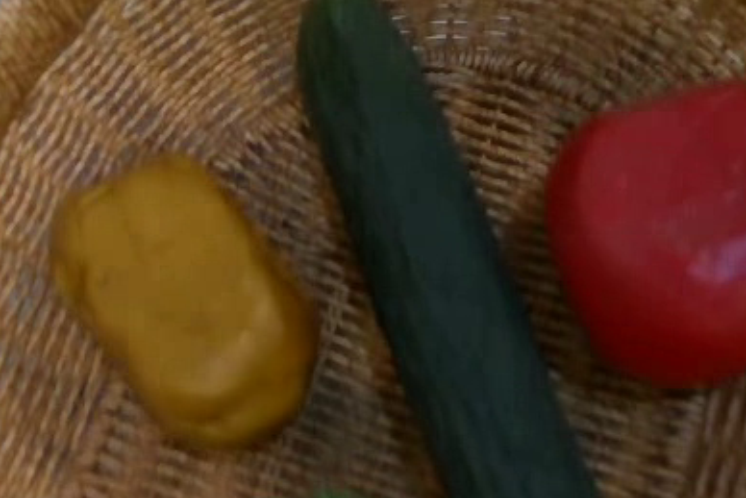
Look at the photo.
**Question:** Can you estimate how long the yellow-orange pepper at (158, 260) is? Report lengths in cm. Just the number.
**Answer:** 8.4

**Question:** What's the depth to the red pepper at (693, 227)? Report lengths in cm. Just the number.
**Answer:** 27.9

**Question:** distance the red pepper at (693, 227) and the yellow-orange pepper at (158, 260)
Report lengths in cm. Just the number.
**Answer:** 13.9

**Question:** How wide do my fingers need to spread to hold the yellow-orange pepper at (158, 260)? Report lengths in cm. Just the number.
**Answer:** 5.2

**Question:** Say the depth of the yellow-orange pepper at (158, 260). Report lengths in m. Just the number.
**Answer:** 0.314

